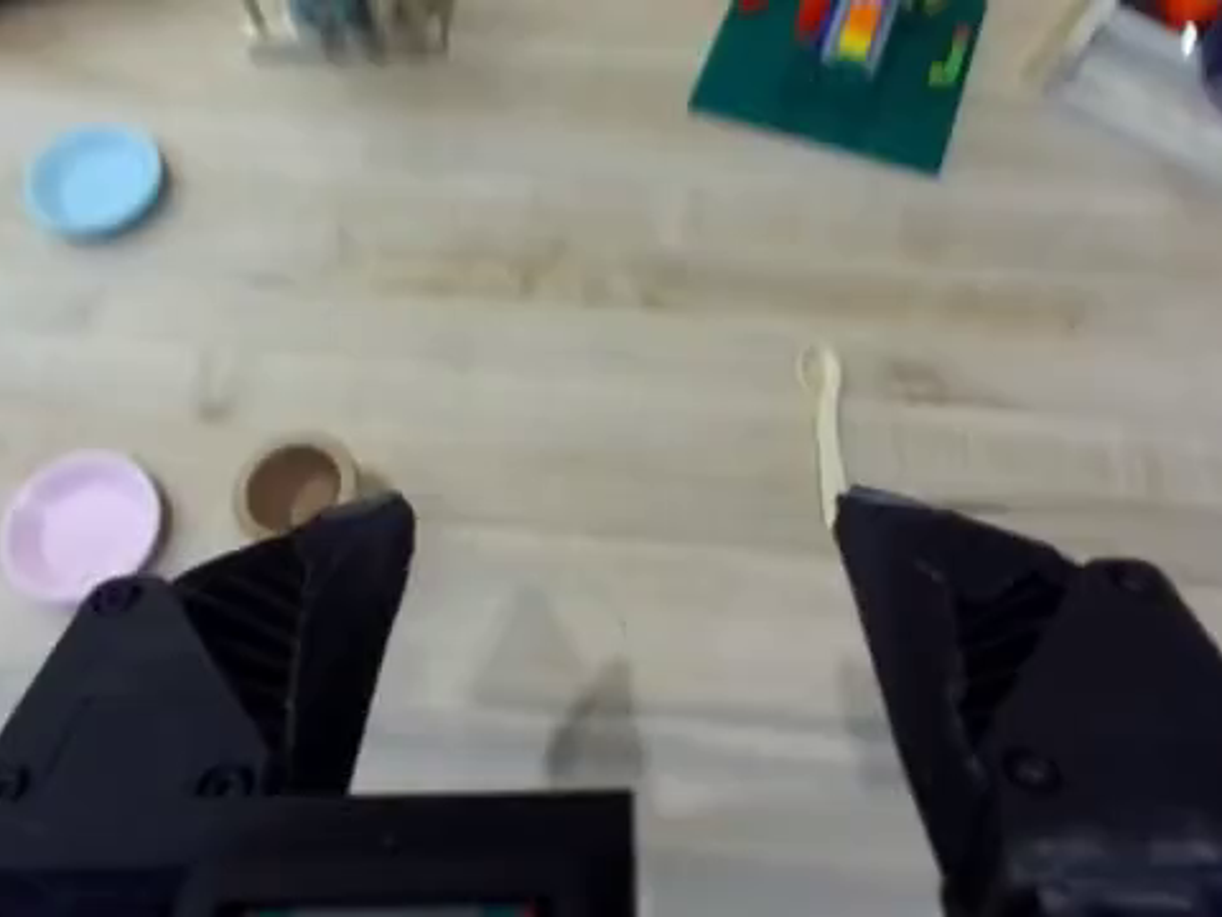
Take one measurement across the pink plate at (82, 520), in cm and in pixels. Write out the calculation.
Physical size ≈ 8.2 cm
Opposite edges: (3, 564), (154, 485)
Size in pixels = sqrt((154 - 3)^2 + (564 - 485)^2) = 170 px
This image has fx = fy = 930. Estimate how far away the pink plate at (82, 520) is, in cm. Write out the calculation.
Depth = focal length * physical size / size in pixels = 930 * 8.2 / 170 = 44.9 cm
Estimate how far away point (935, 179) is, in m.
0.569
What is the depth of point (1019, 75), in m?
0.601
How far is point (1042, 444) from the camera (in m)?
0.503
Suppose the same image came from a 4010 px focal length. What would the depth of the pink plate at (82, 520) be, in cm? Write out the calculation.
Depth = focal length * physical size / size in pixels = 4010 * 8.2 / 170 = 193.4 cm
